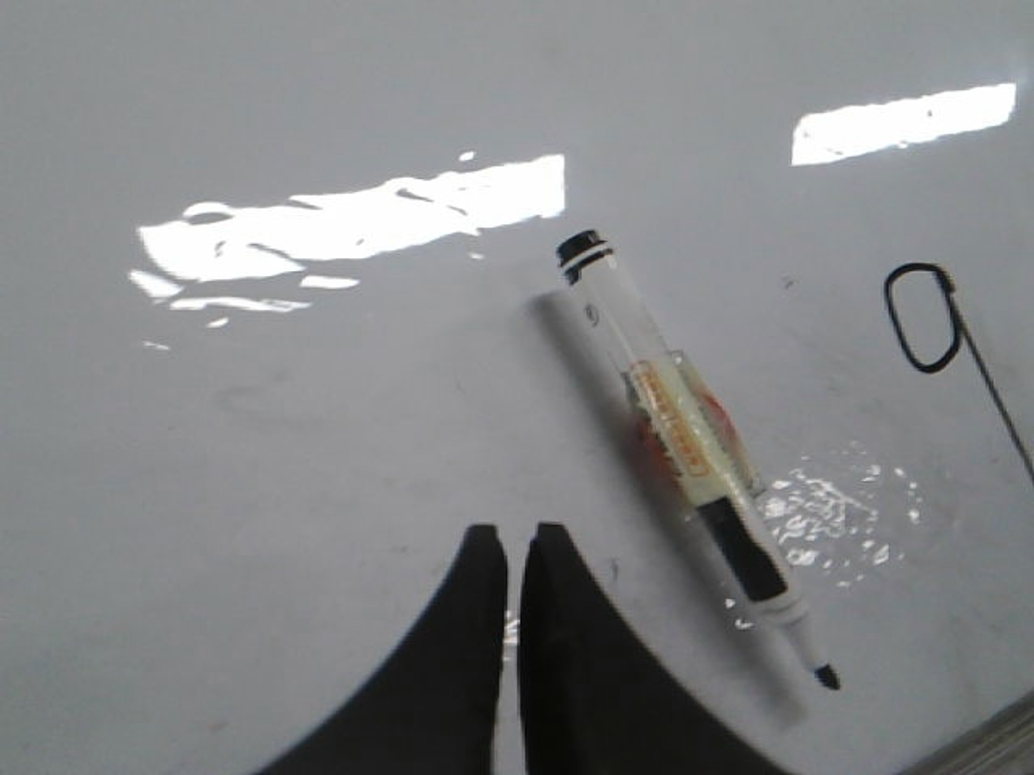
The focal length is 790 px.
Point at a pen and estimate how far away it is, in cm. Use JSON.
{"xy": [716, 477], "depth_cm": 20.8}
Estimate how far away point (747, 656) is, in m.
0.220
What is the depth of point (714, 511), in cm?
20.7
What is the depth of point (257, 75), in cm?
21.7
